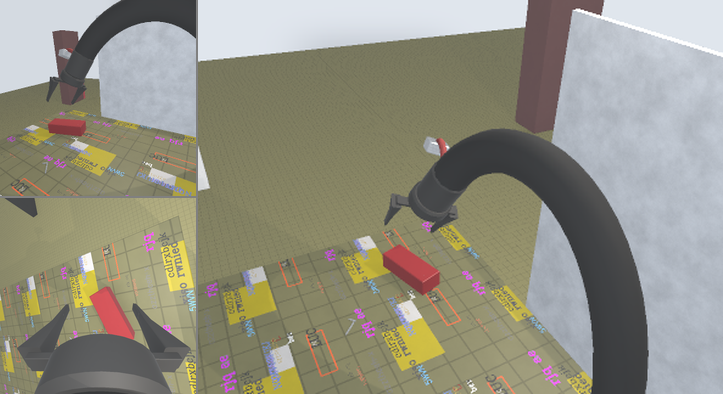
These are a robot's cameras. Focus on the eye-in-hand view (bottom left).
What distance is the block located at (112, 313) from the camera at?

Roughly 9.0 inches.

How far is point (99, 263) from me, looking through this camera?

Roughly 10.8 inches.

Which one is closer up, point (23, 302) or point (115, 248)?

Point (115, 248).

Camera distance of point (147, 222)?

Roughly 36.4 inches.

